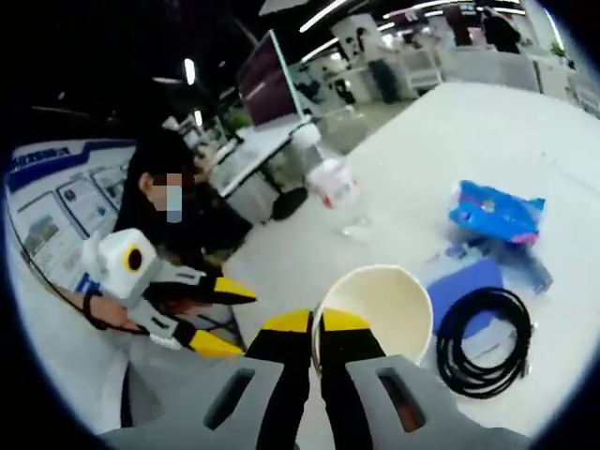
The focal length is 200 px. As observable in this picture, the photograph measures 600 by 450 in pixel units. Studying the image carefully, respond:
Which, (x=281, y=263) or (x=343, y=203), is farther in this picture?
(x=281, y=263)

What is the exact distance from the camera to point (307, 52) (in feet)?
10.424

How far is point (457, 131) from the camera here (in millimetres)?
345

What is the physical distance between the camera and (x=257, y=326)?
27.0 cm

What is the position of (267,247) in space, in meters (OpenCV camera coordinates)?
(-0.086, 0.058, 0.402)

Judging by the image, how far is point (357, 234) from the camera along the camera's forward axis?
0.306 metres

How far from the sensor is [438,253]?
0.211 metres

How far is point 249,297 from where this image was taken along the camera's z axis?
19.6 centimetres

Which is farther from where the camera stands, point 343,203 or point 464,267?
point 343,203

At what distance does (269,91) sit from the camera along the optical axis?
435mm

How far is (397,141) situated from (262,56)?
16.01 inches

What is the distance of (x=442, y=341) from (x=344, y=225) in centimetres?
23.7

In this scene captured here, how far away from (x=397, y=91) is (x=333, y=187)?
3.369 m

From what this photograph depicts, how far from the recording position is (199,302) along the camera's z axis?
0.635 feet

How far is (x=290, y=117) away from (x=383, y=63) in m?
3.162

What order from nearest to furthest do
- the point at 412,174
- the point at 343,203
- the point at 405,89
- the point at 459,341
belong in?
the point at 459,341 < the point at 343,203 < the point at 412,174 < the point at 405,89

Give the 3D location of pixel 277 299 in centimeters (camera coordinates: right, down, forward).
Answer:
(-4.9, 12.5, 29.2)

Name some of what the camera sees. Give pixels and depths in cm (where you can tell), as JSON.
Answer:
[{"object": "coiled black cable", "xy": [483, 342]}, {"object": "seated person", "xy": [164, 173]}, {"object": "white paper cup", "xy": [375, 302], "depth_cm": 10.5}, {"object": "flat blue pack", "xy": [469, 281], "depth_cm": 15.5}, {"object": "blue packet", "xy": [497, 211]}]
